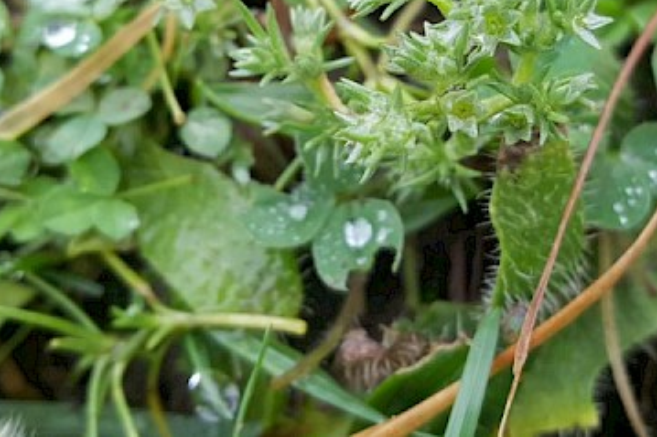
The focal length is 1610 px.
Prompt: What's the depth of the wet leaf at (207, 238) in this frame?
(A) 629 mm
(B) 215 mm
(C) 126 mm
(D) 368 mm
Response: C

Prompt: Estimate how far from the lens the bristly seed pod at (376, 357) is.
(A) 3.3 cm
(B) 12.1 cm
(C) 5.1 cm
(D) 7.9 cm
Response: B

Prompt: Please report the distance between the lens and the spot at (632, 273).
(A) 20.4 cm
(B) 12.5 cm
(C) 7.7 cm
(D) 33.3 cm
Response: B

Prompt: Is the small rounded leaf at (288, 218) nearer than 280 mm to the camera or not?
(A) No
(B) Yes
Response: B

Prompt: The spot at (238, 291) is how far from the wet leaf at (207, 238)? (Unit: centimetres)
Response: 0.5 cm.

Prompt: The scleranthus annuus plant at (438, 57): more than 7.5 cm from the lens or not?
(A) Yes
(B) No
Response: A

